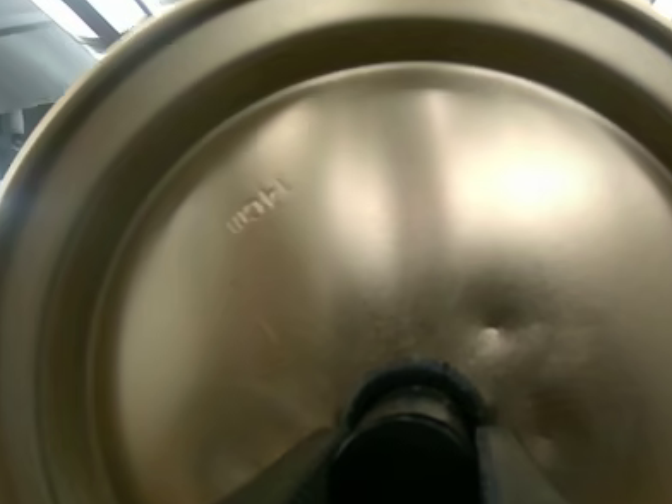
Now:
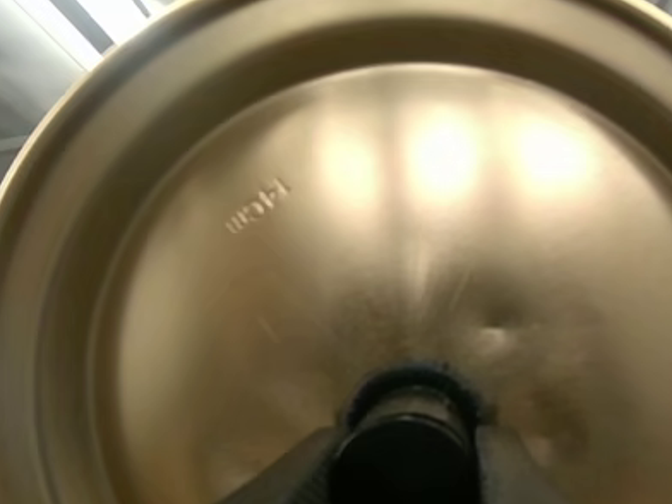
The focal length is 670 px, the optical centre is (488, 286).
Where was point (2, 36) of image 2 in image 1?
out of view
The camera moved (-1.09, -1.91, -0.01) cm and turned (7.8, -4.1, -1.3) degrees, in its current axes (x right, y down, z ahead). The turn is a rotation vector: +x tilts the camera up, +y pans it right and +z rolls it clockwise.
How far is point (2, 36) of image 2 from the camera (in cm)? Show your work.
Match in image 1: out of view, so can't triangulate
Depth by eye ≈ 157.2 cm
